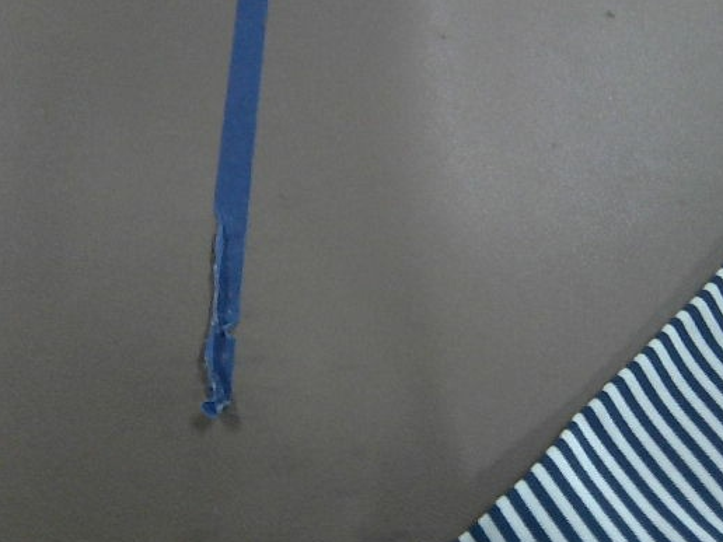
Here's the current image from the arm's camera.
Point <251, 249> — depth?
~0.186 m

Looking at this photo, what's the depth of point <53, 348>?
~0.174 m

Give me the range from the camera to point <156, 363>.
~0.175 m

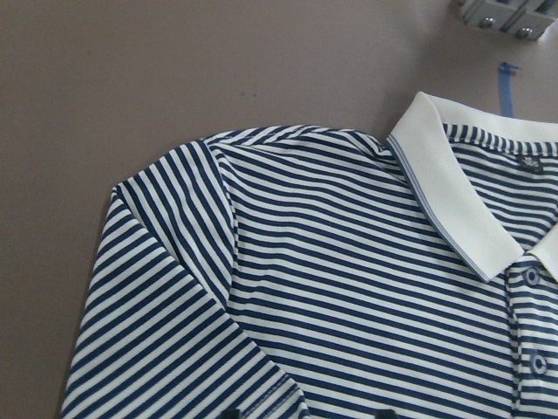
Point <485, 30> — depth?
~0.311 m

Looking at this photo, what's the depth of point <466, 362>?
~0.218 m

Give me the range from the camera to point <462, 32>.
~0.307 m

